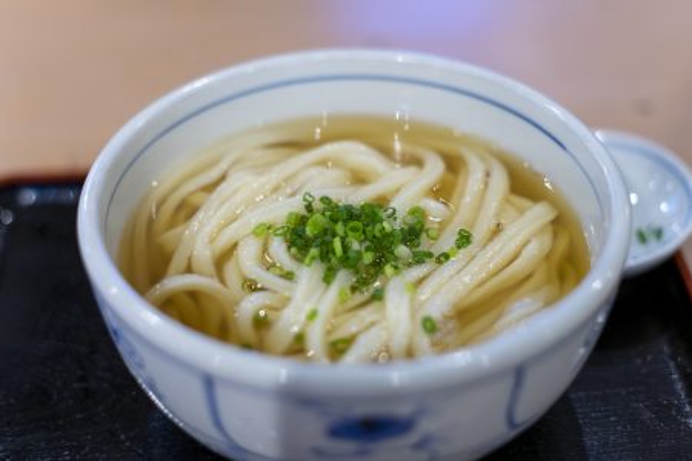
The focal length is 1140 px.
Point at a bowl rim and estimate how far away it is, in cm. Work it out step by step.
Pixel: (354, 377)
Edge pixels: (86, 266), (622, 271)
Size in pixels = sqrt((622 - 86)**2 + (271 - 266)**2) = 536 px
Physical size ~ 16.5 cm
Distance from the camera = focal length * physical size / size in pixels = 1140 * 16.5 / 536 = 35.1 cm
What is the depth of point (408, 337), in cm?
41.0
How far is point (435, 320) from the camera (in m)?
0.422
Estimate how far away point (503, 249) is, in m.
0.454
